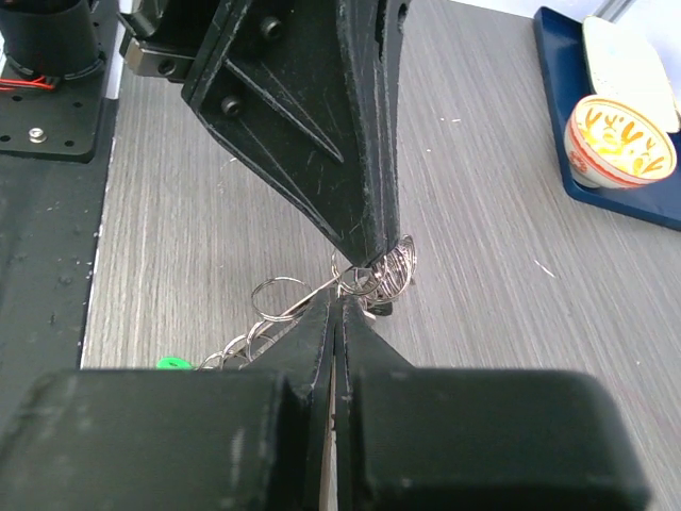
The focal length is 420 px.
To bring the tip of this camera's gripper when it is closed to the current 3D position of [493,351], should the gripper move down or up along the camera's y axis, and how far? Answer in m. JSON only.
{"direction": "down", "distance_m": 0.058}

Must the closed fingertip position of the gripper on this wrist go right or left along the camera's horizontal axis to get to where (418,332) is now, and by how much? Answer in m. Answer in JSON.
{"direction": "right", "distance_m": 0.061}

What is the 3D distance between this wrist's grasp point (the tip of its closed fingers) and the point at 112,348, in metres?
0.178

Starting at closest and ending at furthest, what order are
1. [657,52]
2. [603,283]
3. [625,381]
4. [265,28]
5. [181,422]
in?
[181,422], [265,28], [625,381], [603,283], [657,52]

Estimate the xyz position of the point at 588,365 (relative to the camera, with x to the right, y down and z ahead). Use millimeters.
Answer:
(206, 92, 345)

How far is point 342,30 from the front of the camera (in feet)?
0.376

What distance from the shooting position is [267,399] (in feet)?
0.114

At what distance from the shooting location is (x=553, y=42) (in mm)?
593

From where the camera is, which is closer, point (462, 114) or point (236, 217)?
point (236, 217)

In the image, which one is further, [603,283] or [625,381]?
[603,283]

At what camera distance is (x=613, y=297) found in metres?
0.392

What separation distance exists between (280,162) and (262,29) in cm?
4.1

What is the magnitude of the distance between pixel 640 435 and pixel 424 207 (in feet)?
0.827

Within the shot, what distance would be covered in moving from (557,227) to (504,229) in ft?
0.214

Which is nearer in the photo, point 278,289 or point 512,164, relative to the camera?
point 278,289

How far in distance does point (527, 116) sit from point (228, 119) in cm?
45.6

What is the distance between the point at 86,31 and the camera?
1.017 feet

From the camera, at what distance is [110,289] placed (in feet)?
0.887

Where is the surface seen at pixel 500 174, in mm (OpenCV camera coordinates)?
(165, -84, 432)

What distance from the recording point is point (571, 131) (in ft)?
1.383

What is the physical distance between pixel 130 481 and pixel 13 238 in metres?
0.311

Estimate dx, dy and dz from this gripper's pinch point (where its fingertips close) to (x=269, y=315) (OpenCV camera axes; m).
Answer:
(-0.048, 0.025, 0.144)

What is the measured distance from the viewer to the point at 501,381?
0.034 metres

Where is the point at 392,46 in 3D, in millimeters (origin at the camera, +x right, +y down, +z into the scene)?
(17, -69, 137)

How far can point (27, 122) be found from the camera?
30.2 cm

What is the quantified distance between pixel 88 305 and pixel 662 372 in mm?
460

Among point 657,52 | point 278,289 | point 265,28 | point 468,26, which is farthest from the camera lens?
point 657,52
